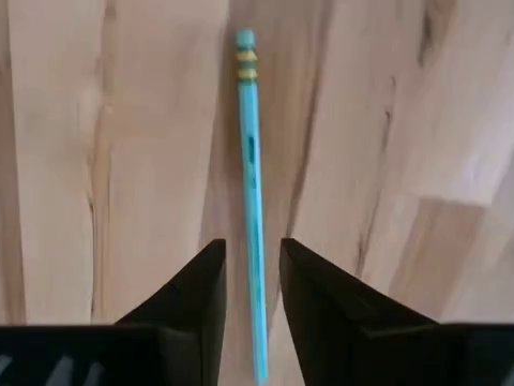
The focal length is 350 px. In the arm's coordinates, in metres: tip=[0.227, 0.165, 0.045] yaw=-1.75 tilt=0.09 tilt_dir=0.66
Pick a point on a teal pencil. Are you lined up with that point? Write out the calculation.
Teal pencil: pixel (248, 171)
Spot straight below the gripper: (255, 199)
Gap right in the picture ~ -0.003 m
Gap up in the picture ~ 0.014 m
Picture right, in the arm's axes = (cos(yaw), sin(yaw)) = (cos(-1.75), sin(-1.75)) = (-0.178, -0.984)
Picture up, in the arm's axes = (-sin(yaw), cos(yaw)) = (0.984, -0.178)
Move = gap right * picture right + gap up * picture up = -0.003 * (-0.178, -0.984) + 0.014 * (0.984, -0.178) = (0.014, 0.000) m
Goal = tip + move = (0.227, 0.165) + (0.014, 0.000) = (0.241, 0.165) m
Length of the move = sqrt(0.014**2 + 0.000**2) = 0.014 m
Lined up (within 0.02 m)? 0.014 < 0.02, so yes
